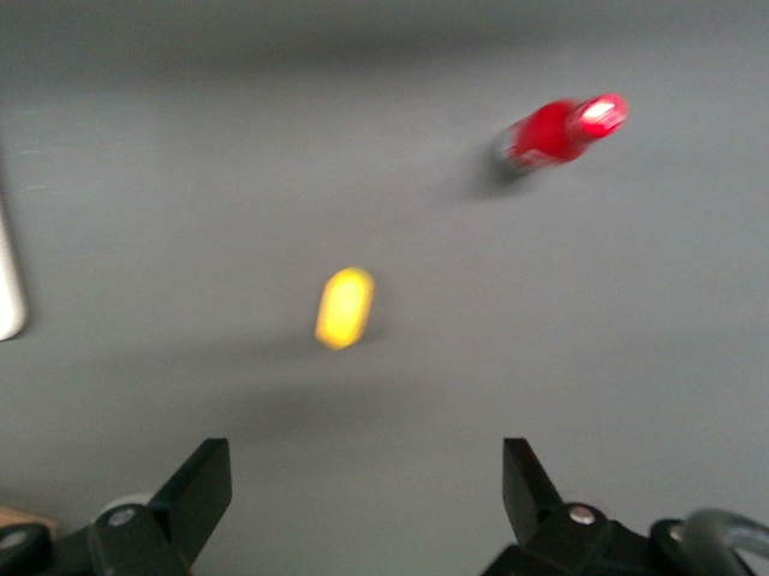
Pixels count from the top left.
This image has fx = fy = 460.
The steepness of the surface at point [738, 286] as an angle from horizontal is 0°.
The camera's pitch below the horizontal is 80°.
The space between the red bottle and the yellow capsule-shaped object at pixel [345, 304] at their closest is 17.9 cm.
